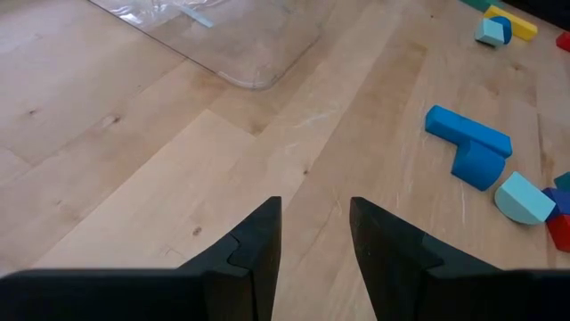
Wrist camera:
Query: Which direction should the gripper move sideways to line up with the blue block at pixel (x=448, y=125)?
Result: right
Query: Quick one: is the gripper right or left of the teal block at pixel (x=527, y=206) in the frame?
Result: left
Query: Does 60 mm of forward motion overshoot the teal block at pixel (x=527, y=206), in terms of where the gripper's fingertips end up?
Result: no
